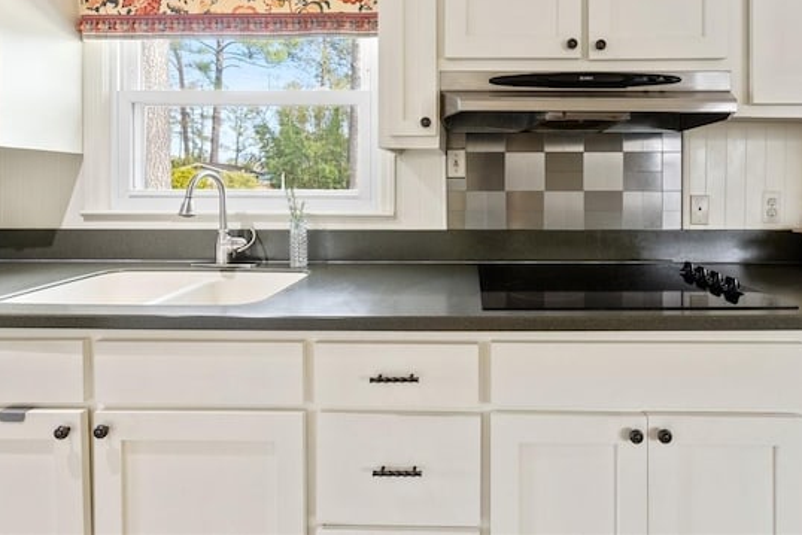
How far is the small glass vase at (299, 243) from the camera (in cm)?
179.9
